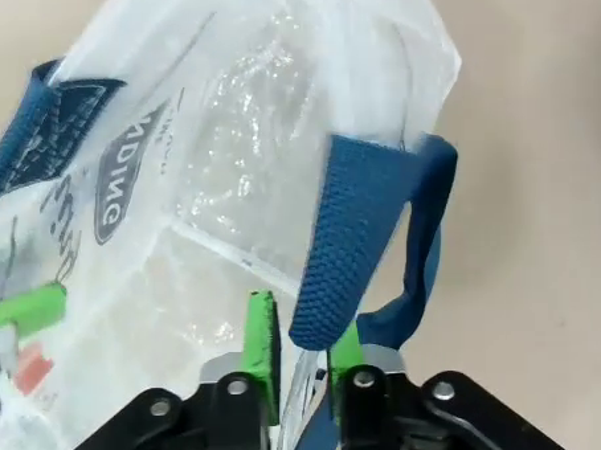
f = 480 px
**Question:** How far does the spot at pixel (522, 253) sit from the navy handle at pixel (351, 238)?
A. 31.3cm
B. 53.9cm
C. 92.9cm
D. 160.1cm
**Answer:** A. 31.3cm

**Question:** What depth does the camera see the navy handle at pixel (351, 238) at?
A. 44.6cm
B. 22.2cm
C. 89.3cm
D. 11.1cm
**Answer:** D. 11.1cm

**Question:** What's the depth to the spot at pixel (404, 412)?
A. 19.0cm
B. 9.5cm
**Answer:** B. 9.5cm

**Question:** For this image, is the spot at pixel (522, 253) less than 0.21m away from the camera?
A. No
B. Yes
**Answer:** A. No

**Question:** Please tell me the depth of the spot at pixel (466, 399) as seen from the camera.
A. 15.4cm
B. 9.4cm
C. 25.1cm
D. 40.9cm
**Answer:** B. 9.4cm

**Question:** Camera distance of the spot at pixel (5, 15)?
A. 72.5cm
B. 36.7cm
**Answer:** B. 36.7cm

